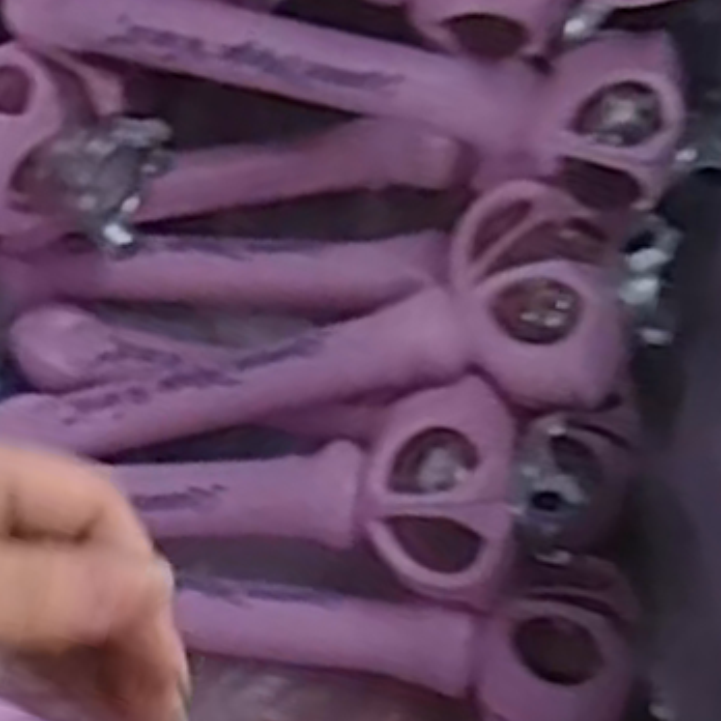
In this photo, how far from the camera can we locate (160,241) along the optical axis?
857mm

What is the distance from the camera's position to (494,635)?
72.1cm

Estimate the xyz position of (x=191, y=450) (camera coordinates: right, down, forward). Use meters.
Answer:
(-0.087, 0.046, 0.787)

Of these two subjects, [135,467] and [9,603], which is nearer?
[9,603]

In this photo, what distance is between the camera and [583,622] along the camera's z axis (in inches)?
27.81

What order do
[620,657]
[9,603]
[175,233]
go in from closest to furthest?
[9,603] → [620,657] → [175,233]

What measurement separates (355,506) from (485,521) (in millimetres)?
63

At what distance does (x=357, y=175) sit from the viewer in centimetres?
86.2

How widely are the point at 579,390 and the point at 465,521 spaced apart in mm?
87

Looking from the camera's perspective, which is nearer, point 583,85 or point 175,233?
point 583,85

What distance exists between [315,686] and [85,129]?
0.296m

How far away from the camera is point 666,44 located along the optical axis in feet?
2.516

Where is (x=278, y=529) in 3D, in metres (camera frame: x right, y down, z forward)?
(-0.039, 0.081, 0.738)

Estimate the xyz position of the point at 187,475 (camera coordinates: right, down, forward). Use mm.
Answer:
(-84, 56, 748)

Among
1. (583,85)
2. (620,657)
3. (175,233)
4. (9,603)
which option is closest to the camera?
(9,603)

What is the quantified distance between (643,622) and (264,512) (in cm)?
18.7

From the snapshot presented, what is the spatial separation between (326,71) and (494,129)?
0.089 m

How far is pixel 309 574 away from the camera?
770 mm

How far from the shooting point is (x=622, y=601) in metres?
0.709

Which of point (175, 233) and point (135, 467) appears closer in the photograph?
point (135, 467)

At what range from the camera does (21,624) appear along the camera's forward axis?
0.312m

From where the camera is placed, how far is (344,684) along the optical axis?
74.9 cm

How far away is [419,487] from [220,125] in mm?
297
